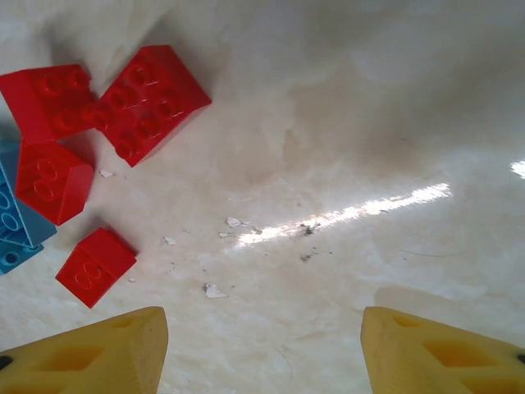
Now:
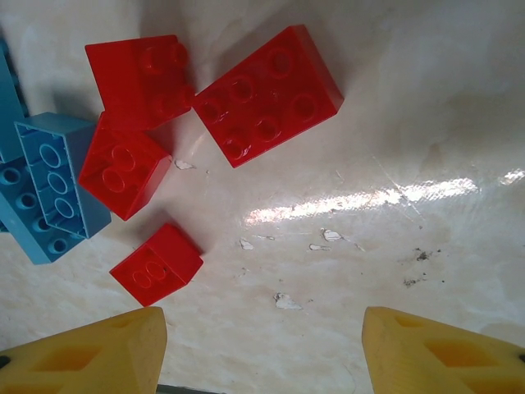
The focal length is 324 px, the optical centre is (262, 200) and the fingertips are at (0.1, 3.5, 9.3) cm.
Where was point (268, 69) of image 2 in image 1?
[132, 81]
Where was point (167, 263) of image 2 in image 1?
[100, 262]
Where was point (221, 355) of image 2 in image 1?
[173, 354]
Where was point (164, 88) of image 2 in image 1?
[65, 106]
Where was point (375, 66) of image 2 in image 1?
[228, 71]
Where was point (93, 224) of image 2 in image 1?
[35, 234]
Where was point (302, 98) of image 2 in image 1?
[161, 102]
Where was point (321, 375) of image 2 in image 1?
[260, 362]
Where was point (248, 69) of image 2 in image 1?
[119, 83]
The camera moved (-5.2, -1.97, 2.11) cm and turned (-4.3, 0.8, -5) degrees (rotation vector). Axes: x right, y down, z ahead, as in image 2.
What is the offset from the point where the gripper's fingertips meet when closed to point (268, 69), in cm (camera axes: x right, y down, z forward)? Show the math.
Same point in image 1: (132, 81)
Lens distortion: small
Corrected for the turn = (132, 81) rotated by (4.3, -0.8, 5) degrees = (135, 40)
Disparity in x = 135 - 268 = -133 px
Pixels from centre = 135 - 262 = -127 px
Depth = (focal length * move right - pixels from centre * move ahead) / disparity = (324 * (-5.2) - (-127) * 2.11) / (-133) = (-1684.8 - (-267.97)) / (-133) = -1416.83 / (-133) = 10.7 cm
Right of the camera = (x - centre x) * depth / focal length = (268 - 262) * 10.7 / 324 = 0.2 cm
Down from the camera = (y - centre y) * depth / focal length = (69 - 200) * 10.7 / 324 = -4.3 cm
From the fingertips = (right, down, depth) - fingertips = (0.2, -4.3, 10.7) - (0.1, 3.5, 9.3) = (0.1, -7.8, 1.4) cm
Between the fingers? no
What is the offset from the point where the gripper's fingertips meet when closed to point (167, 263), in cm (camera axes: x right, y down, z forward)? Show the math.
Same point in image 1: (100, 262)
Lens distortion: small
Corrected for the turn = (100, 262) rotated by (4.3, -0.8, 5) degrees = (92, 223)
Disparity in x = 92 - 167 = -75 px
Pixels from centre = 92 - 262 = -170 px
Depth = (focal length * move right - pixels from centre * move ahead) / disparity = (324 * (-5.2) - (-170) * 2.11) / (-75) = (-1684.8 - (-358.7)) / (-75) = -1326.1 / (-75) = 17.7 cm
Right of the camera = (x - centre x) * depth / focal length = (167 - 262) * 17.7 / 324 = -5.2 cm
Down from the camera = (y - centre y) * depth / focal length = (263 - 200) * 17.7 / 324 = 3.4 cm
From the fingertips = (right, down, depth) - fingertips = (-5.2, 3.4, 17.7) - (0.1, 3.5, 9.3) = (-5.3, -0.1, 8.4) cm
Between the fingers? no
